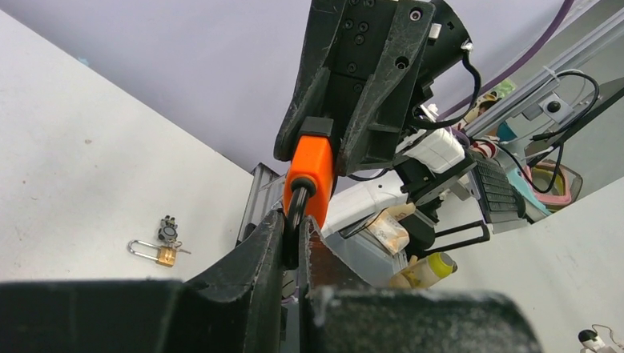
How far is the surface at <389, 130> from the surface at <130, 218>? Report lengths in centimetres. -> 49.4 cm
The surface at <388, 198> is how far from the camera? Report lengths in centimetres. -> 58.1 cm
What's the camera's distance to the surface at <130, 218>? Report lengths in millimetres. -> 557 mm
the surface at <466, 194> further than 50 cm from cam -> yes
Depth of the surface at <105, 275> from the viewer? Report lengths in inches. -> 18.8 in
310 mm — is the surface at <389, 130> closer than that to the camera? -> yes
